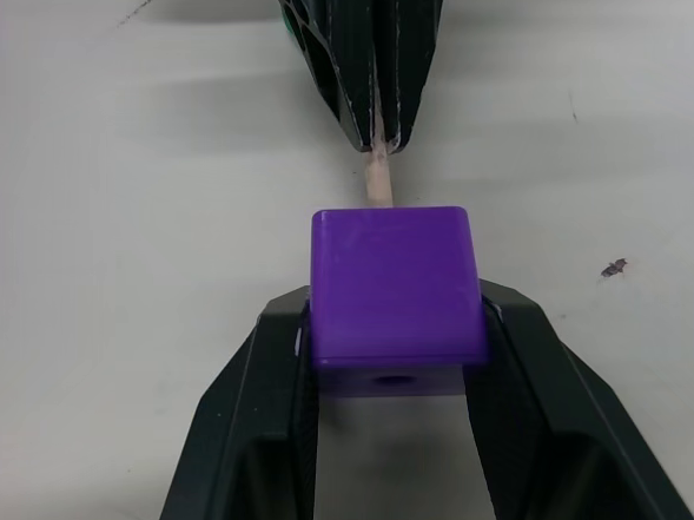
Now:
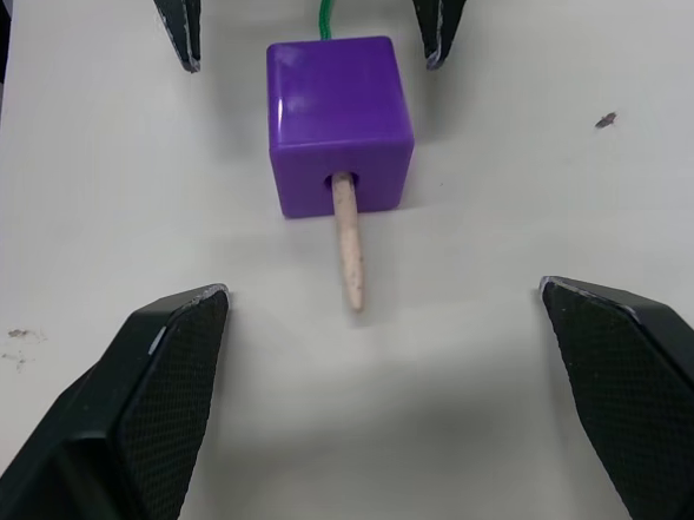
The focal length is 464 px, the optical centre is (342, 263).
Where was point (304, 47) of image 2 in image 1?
moved
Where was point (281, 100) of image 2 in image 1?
moved
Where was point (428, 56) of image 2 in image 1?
moved
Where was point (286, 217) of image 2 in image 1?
moved
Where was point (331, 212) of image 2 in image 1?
moved
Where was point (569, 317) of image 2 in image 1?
on the gripper
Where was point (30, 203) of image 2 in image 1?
out of view
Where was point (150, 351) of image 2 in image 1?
on the gripper
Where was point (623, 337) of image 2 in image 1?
on the gripper
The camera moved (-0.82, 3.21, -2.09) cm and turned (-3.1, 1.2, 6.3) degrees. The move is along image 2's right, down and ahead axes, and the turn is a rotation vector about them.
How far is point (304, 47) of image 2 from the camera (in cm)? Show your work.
Same point in image 1: it moved, so can't triangulate
Depth by eye ≈ 9.6 cm
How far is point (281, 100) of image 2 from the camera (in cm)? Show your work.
Same point in image 1: it moved, so can't triangulate
Depth by eye ≈ 9.2 cm
